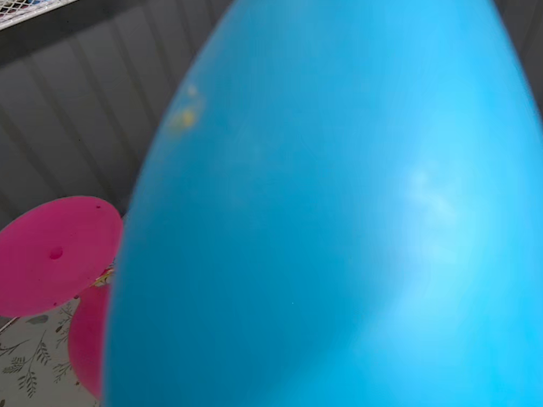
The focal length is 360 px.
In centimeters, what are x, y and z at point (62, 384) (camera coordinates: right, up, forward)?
(-25.2, -20.6, 50.2)

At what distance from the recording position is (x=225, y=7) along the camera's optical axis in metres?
0.65

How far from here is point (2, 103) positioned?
1.556ft

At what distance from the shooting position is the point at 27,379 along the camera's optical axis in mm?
514

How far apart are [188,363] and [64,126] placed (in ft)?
1.88

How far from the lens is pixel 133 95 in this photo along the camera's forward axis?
0.59 meters

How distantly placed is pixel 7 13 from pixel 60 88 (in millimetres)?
193

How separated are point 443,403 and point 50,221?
0.830ft

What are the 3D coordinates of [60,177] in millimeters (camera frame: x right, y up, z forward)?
(-301, 39, 571)

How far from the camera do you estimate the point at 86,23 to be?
49.7 centimetres

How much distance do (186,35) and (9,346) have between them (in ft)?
1.61

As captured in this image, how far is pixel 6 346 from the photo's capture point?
21.46 inches

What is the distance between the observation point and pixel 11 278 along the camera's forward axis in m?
0.22

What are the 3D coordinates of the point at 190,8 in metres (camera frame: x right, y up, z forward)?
(-0.130, 0.303, 0.596)

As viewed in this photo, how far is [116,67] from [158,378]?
1.910ft

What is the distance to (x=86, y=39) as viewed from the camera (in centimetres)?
50.6

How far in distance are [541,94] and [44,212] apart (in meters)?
0.72

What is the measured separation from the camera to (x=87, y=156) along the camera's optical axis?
58.6 cm
